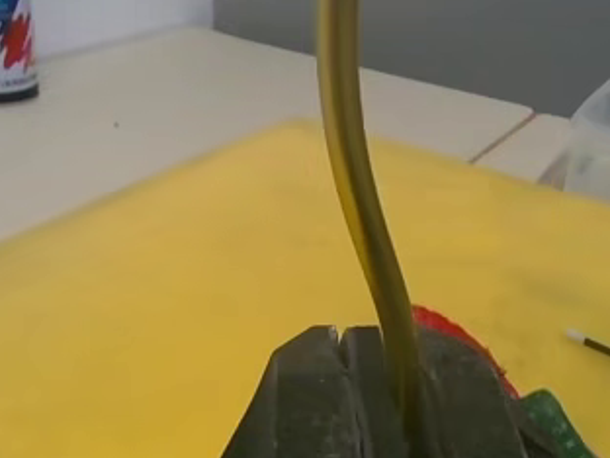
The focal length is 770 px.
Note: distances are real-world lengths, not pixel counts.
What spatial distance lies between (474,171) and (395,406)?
42.2cm

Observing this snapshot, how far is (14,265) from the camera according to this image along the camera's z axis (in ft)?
1.119

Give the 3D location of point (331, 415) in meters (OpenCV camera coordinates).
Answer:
(0.002, 0.016, 0.065)

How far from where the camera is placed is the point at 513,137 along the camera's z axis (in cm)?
57.4

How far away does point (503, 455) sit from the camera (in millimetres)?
64

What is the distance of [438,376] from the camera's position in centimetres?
7.3

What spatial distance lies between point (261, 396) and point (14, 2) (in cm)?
55.1

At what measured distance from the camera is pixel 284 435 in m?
0.062

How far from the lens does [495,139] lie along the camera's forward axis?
22.78 inches

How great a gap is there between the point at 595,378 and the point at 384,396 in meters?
0.250

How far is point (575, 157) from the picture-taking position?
0.509 m

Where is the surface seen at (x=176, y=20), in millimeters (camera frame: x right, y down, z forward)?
(-134, -219, 824)

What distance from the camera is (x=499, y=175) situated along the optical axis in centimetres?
47.3

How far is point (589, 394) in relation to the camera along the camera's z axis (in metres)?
0.284

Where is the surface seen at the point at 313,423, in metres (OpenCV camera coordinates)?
(0.001, 0.016, 0.064)
